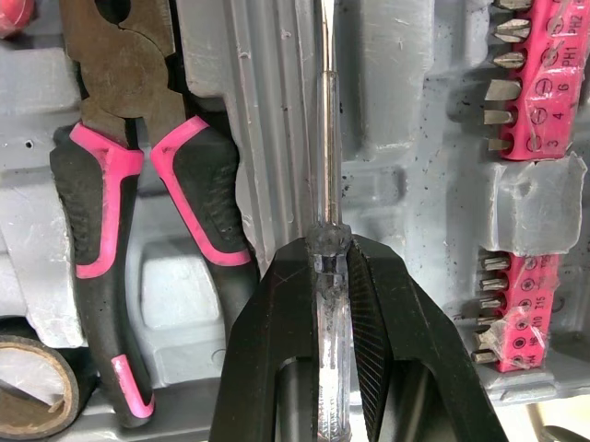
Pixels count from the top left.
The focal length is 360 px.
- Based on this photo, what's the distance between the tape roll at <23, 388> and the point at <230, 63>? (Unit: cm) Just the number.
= 12.8
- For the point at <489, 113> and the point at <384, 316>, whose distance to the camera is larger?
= point at <489, 113>
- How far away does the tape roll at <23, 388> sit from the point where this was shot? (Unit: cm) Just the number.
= 12.2
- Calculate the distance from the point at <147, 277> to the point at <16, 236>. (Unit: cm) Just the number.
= 3.8
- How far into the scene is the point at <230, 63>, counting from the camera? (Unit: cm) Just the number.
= 9.3
